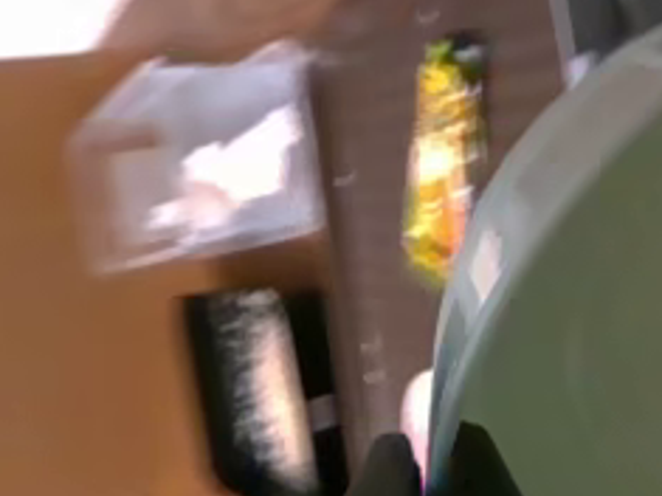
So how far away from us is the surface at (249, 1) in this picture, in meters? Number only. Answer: 0.718
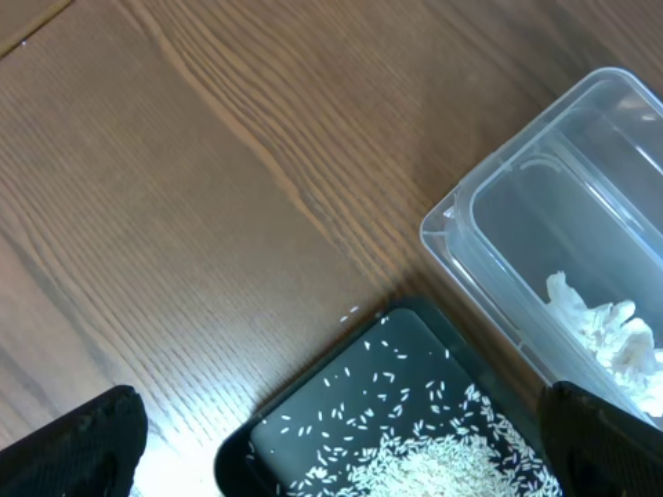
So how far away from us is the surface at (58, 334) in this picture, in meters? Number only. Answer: 0.351
